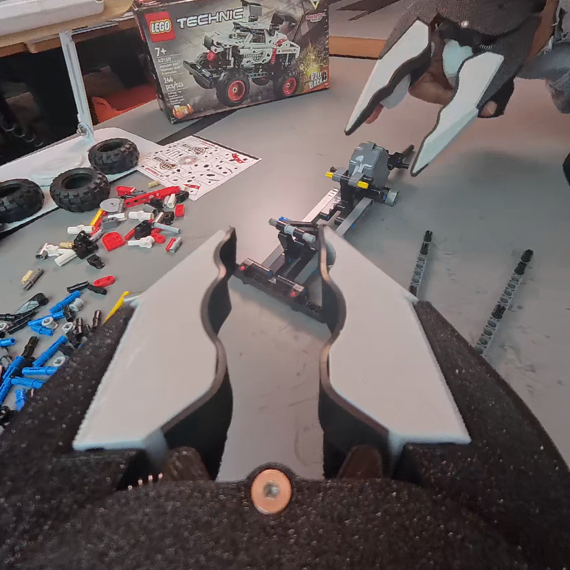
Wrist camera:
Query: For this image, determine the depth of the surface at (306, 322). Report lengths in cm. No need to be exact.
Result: 24cm
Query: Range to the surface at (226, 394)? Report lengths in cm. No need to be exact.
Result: 7cm
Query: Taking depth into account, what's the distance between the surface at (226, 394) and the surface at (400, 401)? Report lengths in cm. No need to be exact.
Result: 4cm
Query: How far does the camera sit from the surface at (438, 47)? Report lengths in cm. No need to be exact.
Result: 30cm
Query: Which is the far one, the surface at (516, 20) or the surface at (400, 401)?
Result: the surface at (516, 20)
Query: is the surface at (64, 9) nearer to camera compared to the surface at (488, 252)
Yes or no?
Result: no
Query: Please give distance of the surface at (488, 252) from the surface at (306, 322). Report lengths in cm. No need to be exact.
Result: 16cm
